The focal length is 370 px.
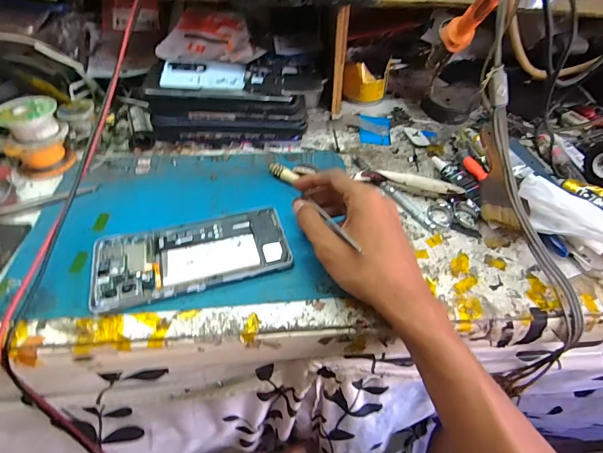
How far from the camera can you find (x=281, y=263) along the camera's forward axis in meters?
0.317

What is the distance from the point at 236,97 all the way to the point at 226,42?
5.04 inches

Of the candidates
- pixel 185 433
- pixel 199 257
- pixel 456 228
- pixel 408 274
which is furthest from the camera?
pixel 185 433

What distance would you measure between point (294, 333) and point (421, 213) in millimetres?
175

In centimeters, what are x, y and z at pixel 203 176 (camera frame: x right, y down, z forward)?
(-10.5, -5.4, 40.3)

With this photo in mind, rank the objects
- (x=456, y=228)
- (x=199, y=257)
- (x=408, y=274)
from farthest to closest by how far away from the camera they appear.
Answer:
(x=456, y=228) → (x=199, y=257) → (x=408, y=274)

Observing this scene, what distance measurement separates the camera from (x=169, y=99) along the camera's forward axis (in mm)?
390

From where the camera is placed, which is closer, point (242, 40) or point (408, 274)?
point (408, 274)

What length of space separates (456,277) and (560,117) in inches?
14.15

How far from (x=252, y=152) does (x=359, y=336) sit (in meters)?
0.250

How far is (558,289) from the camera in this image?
0.300 m

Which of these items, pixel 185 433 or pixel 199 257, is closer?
pixel 199 257

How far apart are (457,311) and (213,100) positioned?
12.43 inches

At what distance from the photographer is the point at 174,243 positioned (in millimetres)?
328

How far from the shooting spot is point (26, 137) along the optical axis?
382mm

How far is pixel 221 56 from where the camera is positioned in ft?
1.519

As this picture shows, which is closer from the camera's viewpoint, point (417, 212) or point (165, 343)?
point (165, 343)

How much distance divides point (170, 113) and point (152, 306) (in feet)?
0.707

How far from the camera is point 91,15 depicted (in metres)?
0.526

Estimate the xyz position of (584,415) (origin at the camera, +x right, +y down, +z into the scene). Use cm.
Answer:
(49.1, 32.8, 60.9)

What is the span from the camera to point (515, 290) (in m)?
0.309

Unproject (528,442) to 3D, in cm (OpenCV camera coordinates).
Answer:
(14.6, 13.8, 22.8)

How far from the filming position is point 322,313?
0.959ft
